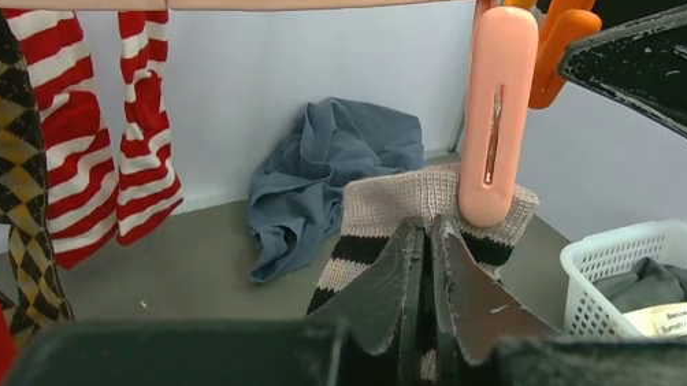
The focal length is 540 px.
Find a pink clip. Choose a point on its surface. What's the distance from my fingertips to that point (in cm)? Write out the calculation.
Where the fingertips would meet: at (427, 231), depth ≈ 14.9 cm
Pink clip: at (507, 30), depth ≈ 13.0 cm
Forward = object depth − fingertip depth = 13.0 − 14.9 = -1.9 cm
Right of the fingertips ≈ 1.9 cm
Down from the fingertips ≈ -5.1 cm
Straight-line distance = √(forward² + right² + down²) = √((-1.9)² + 1.9² + (-5.1)²) = 5.8 cm
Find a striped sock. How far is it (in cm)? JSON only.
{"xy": [151, 196], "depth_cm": 45.5}
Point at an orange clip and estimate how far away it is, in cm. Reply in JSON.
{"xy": [568, 23], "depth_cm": 17.1}
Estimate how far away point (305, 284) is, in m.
0.58
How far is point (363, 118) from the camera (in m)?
0.75
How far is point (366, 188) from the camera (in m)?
0.16
